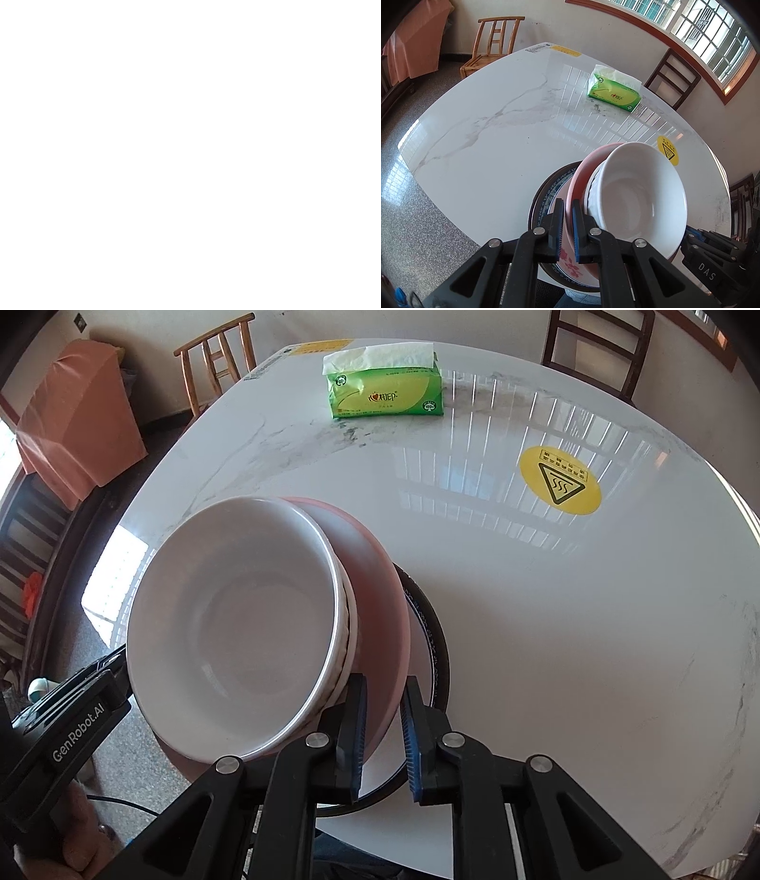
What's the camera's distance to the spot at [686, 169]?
0.336 m.
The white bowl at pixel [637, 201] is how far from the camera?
0.156 m.
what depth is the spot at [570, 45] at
0.871 m.
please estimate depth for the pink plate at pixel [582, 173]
0.126 m.
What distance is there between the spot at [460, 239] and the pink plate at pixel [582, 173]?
0.858 m.
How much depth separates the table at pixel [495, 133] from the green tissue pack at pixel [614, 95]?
0.085 m.
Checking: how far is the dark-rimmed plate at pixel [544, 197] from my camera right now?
0.182 m.
